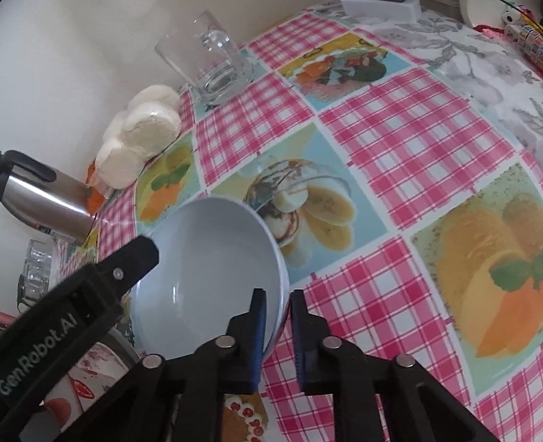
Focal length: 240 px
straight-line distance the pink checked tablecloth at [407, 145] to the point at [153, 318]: 8.6 inches
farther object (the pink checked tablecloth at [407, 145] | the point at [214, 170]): the point at [214, 170]
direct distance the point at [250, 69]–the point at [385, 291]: 11.5 inches
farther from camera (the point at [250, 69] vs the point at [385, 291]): the point at [250, 69]
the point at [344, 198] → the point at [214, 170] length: 5.2 inches
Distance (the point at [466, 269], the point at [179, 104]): 15.3 inches
